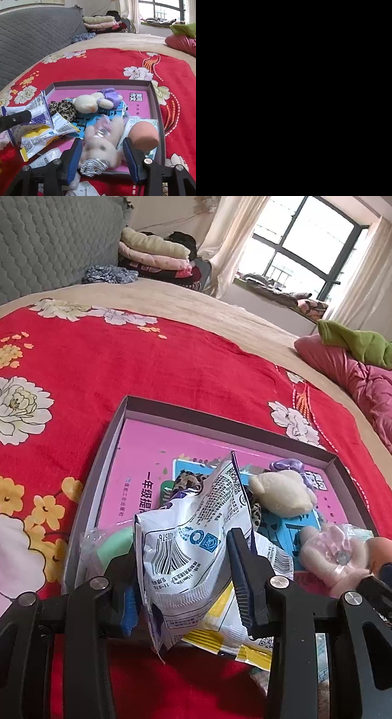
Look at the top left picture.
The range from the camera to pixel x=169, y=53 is 0.562 metres.
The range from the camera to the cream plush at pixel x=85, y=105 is 0.206 metres.
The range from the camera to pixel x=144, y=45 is 0.716 metres.
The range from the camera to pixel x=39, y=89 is 0.367 metres.
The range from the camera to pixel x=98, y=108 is 0.246 metres.
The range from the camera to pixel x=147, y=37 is 1.102 metres.
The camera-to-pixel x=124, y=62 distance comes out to 0.427 metres.
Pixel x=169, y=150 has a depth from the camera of 0.130 metres.
